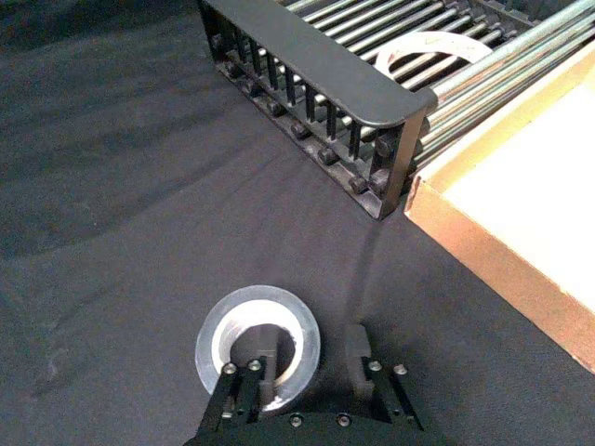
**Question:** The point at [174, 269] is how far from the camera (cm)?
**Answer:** 22.2 cm

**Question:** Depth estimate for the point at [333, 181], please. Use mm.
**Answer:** 251 mm

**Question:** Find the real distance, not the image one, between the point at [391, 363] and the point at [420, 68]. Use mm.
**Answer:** 239 mm

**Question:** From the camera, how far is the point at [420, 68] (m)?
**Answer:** 0.301 m

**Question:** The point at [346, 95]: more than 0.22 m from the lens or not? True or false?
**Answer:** False

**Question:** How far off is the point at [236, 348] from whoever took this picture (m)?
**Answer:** 0.189 m

